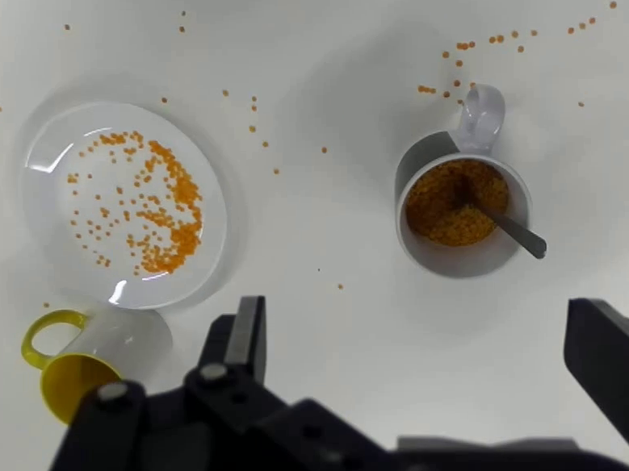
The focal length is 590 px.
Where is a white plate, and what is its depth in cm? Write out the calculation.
Location: (53, 237)
Opposite edges: (81, 104), (168, 306)
Size in the image = sqrt((168 - 81)^2 + (306 - 104)^2) = 220 px
Physical size ≈ 18.6 cm
Distance from the camera = focal length * physical size / size in the image = 590 * 18.6 / 220 = 49.9 cm
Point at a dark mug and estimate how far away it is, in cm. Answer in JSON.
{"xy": [463, 265], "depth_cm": 45.4}
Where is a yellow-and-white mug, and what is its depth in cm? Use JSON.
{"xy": [131, 344], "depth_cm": 49.7}
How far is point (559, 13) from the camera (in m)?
0.412
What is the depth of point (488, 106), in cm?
43.6
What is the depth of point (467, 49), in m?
0.427
